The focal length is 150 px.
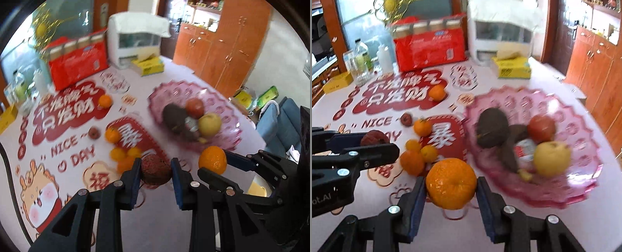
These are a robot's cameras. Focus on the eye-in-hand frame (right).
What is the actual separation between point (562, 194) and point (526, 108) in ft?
0.70

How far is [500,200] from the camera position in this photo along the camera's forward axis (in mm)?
85

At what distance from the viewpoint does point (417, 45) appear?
50.8 centimetres

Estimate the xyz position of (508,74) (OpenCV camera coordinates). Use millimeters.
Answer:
(146, -179, 501)

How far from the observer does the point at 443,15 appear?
592 millimetres

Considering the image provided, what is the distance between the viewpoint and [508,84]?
481 mm

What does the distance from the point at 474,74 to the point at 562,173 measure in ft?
1.40

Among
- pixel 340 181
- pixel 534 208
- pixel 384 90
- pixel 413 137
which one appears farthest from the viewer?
pixel 384 90

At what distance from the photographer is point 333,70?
1.23 meters

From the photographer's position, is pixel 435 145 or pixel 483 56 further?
pixel 483 56

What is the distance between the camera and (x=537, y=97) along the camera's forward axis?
0.33 metres

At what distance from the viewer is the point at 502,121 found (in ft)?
0.78

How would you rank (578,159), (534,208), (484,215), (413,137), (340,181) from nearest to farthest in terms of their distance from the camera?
(340,181)
(484,215)
(534,208)
(578,159)
(413,137)

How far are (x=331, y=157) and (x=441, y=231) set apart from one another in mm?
188

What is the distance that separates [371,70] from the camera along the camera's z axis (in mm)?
614

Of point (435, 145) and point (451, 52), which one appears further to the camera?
point (451, 52)

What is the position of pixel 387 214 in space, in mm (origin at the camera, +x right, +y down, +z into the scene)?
(-41, 46, 61)

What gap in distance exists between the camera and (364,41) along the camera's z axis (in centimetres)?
58.5

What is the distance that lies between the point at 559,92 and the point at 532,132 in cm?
32.2

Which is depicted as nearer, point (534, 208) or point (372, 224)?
point (372, 224)

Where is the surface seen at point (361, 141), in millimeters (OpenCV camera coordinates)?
(-97, 12, 117)

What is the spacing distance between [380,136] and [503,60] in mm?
497

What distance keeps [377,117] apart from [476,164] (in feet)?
1.05
